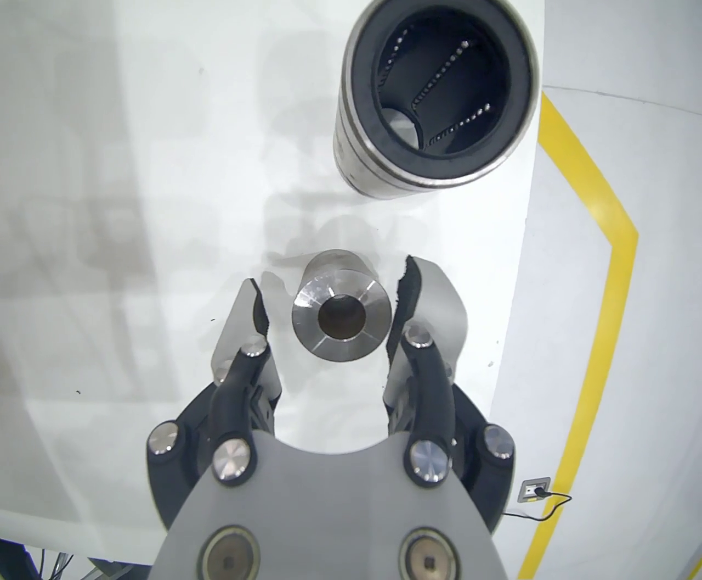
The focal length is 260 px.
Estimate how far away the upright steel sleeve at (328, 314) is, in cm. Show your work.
Physical size ~ 3.6 cm
Opposite edges: (298, 338), (376, 279)
Apparent size = sqrt((376 - 298)**2 + (338 - 279)**2) = 98 px
Depth = focal length * physical size / apparent size = 260 * 3.6 / 98 = 9.6 cm
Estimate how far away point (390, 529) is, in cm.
4.8
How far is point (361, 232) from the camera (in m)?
0.137
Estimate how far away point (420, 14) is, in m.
0.058
